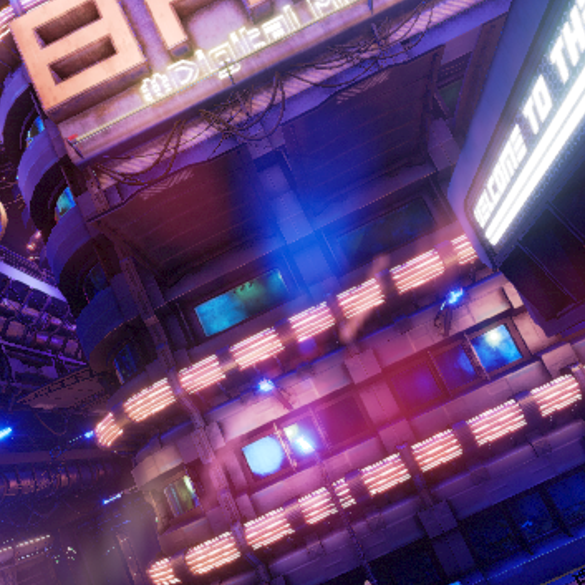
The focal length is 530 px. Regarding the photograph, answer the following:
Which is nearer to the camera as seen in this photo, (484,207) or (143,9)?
(484,207)

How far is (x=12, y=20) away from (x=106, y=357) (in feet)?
35.0

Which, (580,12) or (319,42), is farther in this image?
(319,42)

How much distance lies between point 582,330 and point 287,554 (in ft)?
35.1

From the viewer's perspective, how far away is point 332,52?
1761 centimetres

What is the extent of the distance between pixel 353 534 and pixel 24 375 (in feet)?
63.9

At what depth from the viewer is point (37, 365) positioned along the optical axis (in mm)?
27388

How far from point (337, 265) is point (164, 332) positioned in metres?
5.66

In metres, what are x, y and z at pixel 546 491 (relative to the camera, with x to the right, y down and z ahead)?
(7.13, 5.62, 14.05)

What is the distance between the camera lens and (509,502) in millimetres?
14150

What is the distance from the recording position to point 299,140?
13.6 m

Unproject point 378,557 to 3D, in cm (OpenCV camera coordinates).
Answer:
(240, 740, 1377)

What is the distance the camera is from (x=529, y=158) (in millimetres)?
3589

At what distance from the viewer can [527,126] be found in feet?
11.4

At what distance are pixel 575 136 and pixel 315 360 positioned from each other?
507 inches

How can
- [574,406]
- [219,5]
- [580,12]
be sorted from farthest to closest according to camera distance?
[219,5], [574,406], [580,12]

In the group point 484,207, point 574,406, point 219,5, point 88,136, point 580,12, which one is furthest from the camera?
point 219,5

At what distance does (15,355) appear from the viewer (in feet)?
84.6

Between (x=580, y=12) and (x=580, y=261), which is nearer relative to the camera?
(x=580, y=12)

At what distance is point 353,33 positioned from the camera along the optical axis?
17.5m

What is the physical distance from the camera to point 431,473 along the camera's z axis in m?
13.7

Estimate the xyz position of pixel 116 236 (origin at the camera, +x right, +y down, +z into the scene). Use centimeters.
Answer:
(-432, -128, 1354)

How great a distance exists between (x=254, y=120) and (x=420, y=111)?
5374 mm
